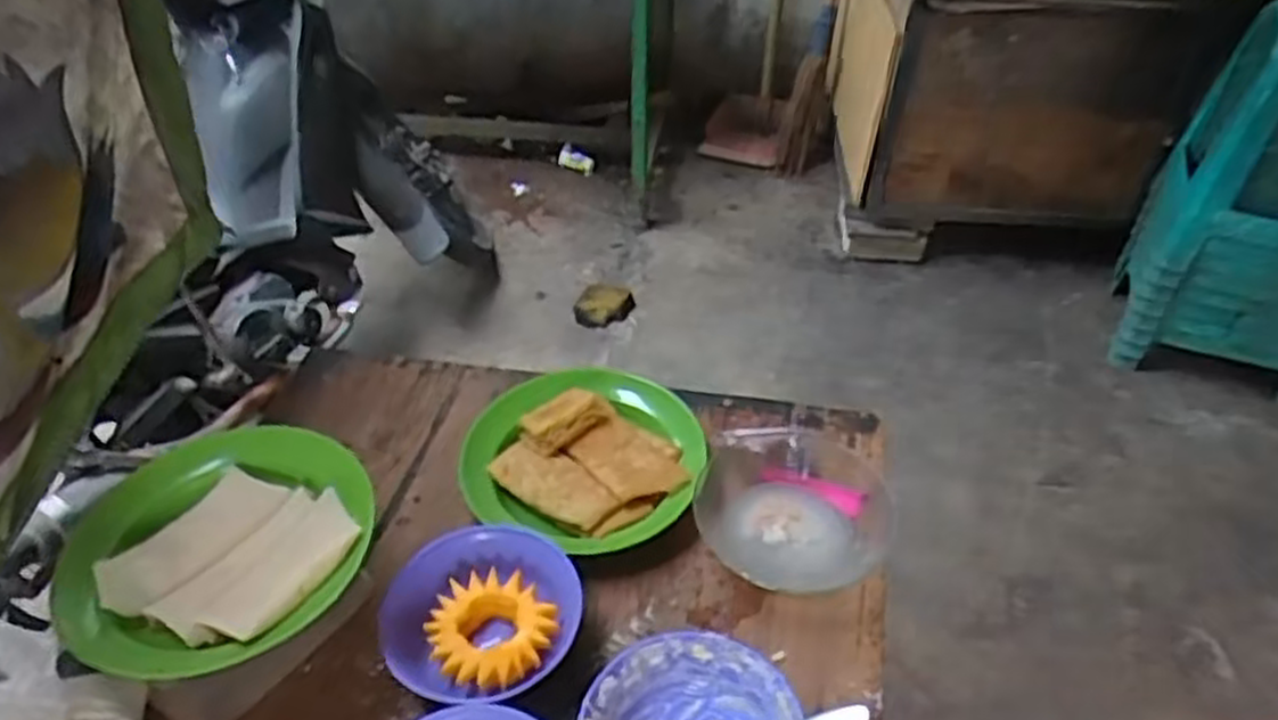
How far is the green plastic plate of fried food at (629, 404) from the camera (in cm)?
80.2
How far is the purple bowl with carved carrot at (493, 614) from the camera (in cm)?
68.5
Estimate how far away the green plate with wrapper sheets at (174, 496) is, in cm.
64.8
